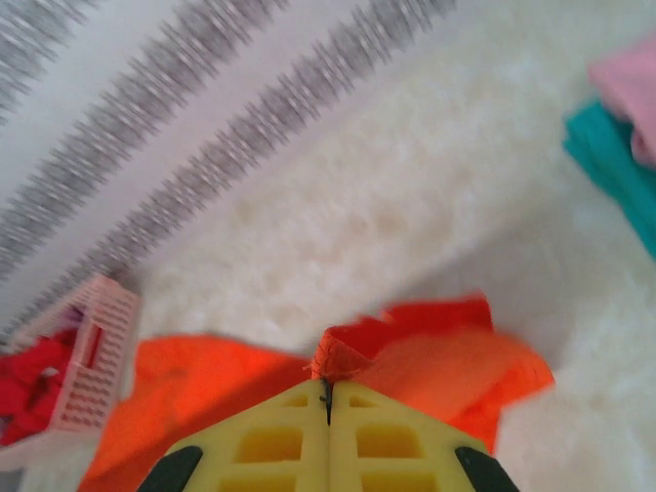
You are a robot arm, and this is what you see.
Q1. Which one is more in the foreground, pixel (264, 383) or the teal t-shirt @ (615, 174)?
A1. teal t-shirt @ (615, 174)

Q2. Measure how far pixel (390, 36) and the teal t-shirt @ (615, 174) are from each other. In inches, please. Just the number.
A2. 12.9

Q3. distance from camera to pixel (347, 322) (inches)? Just the number.
A3. 15.9

Q4. Camera-to-pixel (390, 36) range (inches)? Just the number.
A4. 19.6

Q5. What is the distance between the camera and pixel (504, 167) (inches)? Just the number.
A5. 14.7

Q6. Tell me how far into the scene pixel (654, 245) sits, measured from the camera. In inches, please. Just the number.
A6. 10.4

Q7. What distance is there between pixel (378, 265) and pixel (347, 322) (inches)? Just the number.
A7. 2.6

